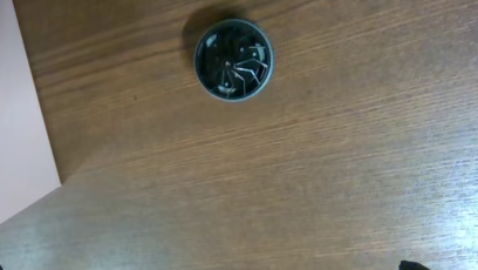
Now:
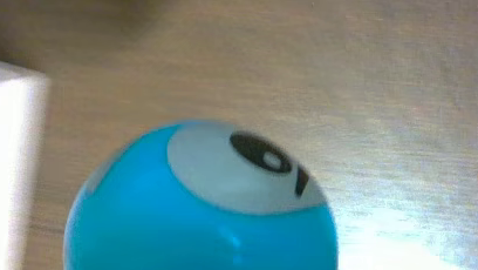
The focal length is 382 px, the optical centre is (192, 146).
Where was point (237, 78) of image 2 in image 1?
out of view
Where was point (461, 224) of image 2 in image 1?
out of view
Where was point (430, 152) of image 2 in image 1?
out of view
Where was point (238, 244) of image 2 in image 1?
out of view
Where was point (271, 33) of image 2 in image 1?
out of view
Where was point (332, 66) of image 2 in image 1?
out of view
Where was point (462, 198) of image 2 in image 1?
out of view
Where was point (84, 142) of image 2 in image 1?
out of view
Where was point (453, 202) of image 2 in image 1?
out of view
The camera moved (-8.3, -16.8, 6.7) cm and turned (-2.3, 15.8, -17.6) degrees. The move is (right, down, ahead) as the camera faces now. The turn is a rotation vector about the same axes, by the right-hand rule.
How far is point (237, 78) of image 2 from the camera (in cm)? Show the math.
Match in image 1: out of view, so can't triangulate
Depth ≈ 17.3 cm
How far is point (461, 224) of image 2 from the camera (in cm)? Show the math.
Match in image 1: out of view, so can't triangulate
Depth ≈ 18.1 cm
